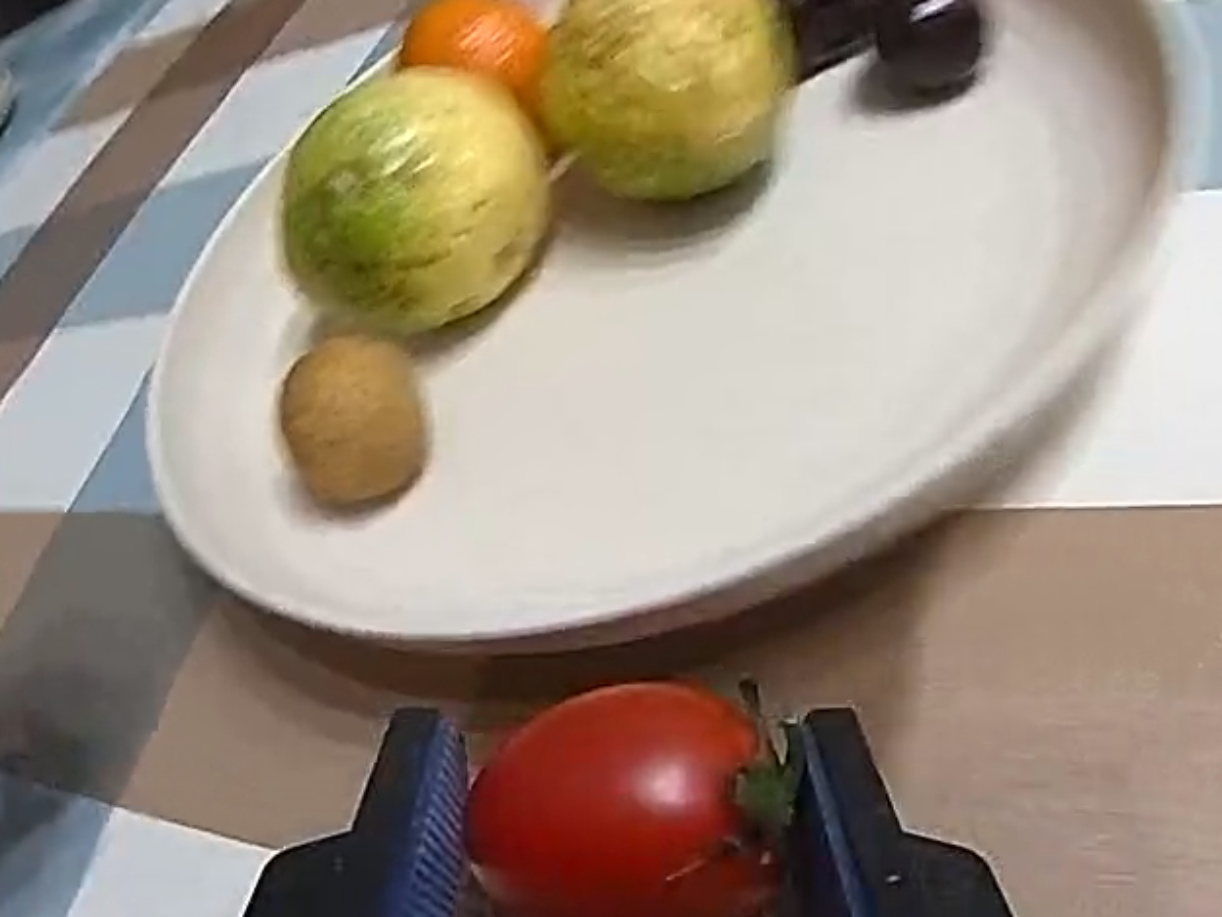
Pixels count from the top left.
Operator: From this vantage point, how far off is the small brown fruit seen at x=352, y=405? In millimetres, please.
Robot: about 192 mm
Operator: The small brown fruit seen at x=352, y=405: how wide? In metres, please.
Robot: about 0.024 m
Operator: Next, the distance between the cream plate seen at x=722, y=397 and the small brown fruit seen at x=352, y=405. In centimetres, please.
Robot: about 6.0 cm
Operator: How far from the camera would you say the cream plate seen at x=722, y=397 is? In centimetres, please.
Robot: about 19.0 cm
